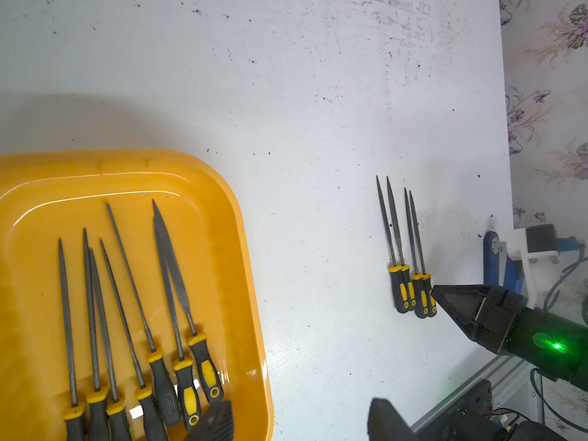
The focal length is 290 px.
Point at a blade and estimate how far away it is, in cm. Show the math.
Pixel: (377, 176)
Edge pixels: (377, 176), (394, 265)
Size in pixels = √((394 − 377)² + (265 − 176)²) = 91 px
Real size ≈ 11.6 cm
Distance from the camera = focal length × real size ÷ size in pixels = 290 × 11.6 ÷ 91 = 37.0 cm
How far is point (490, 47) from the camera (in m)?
0.50
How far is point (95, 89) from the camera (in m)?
0.22
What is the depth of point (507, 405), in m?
0.58
